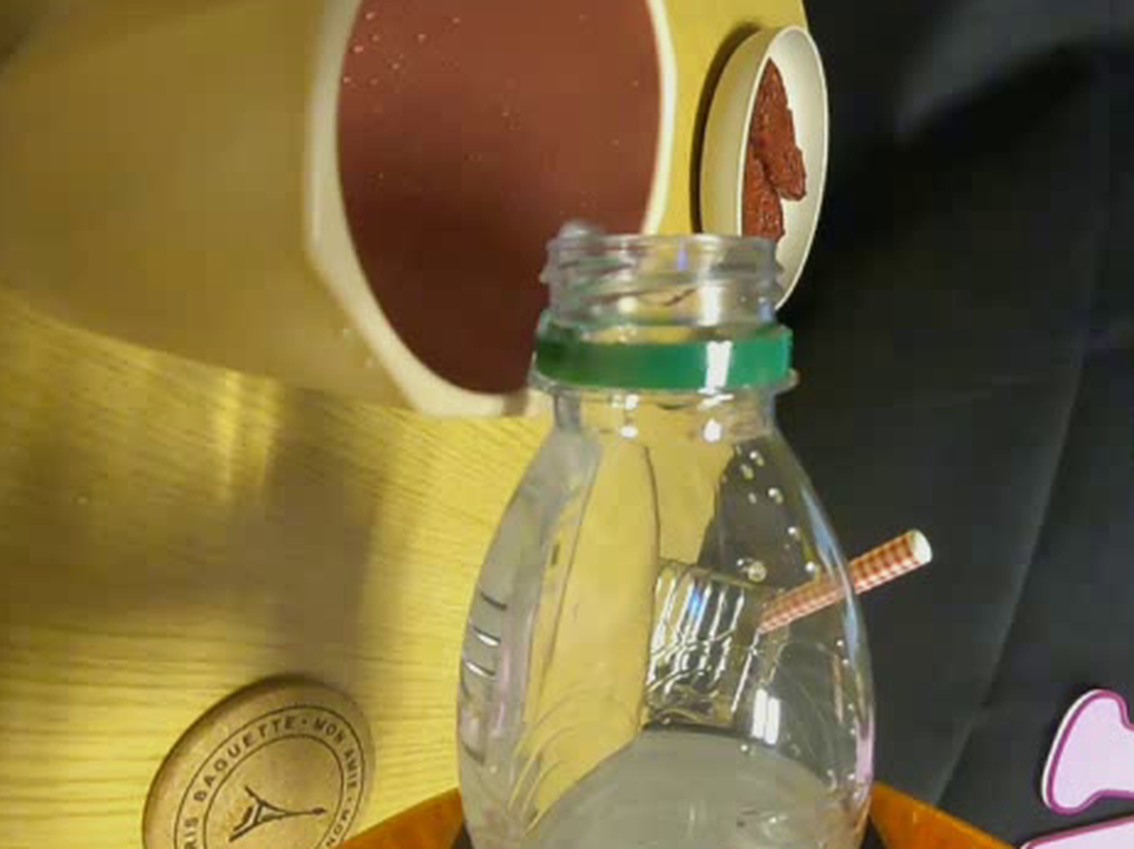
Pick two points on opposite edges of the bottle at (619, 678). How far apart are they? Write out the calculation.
Physical size ≈ 5.3 cm
Endpoints: (460, 678), (865, 678)
Size in the image = 865 - 460 = 405 px
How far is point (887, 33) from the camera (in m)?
0.74
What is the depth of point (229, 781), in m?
0.23
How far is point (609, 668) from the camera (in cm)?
9.2
